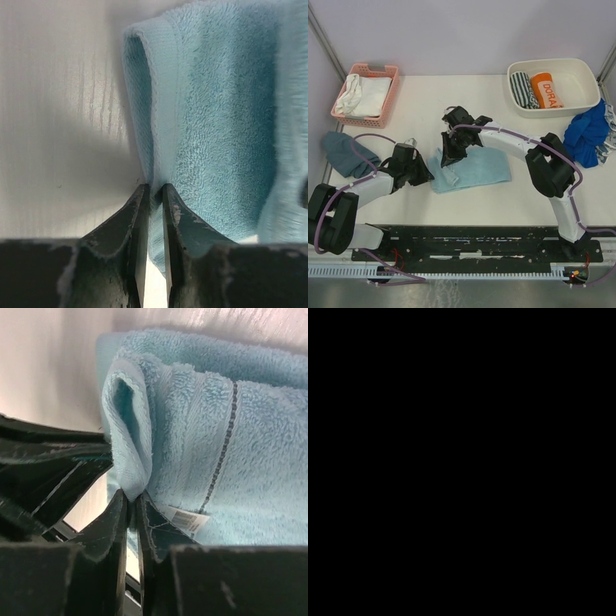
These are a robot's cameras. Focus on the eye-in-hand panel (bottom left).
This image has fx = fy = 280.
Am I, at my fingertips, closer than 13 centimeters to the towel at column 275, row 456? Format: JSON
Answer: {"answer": true}
